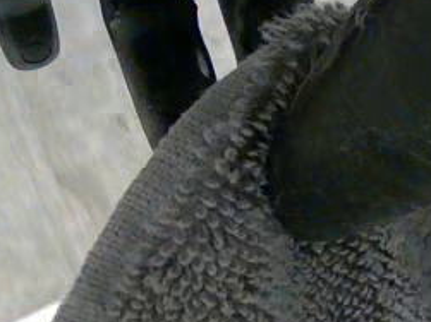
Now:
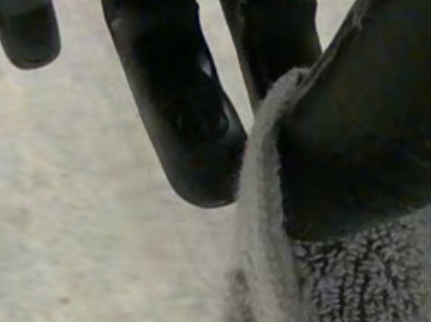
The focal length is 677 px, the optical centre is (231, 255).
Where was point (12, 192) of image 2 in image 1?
out of view
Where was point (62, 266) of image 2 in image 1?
out of view
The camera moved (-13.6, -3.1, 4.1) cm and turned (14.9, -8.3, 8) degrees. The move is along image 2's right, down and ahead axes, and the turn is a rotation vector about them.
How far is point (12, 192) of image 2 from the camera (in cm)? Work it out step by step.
Match in image 1: out of view, so can't triangulate
Estimated depth: about 60.9 cm
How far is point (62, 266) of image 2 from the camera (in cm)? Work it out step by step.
Match in image 1: out of view, so can't triangulate
Estimated depth: about 61.3 cm
